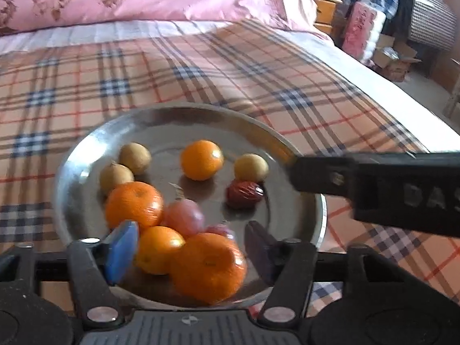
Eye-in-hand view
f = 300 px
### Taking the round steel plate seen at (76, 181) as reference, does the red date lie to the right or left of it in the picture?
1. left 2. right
2.

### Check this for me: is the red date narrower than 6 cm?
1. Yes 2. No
1.

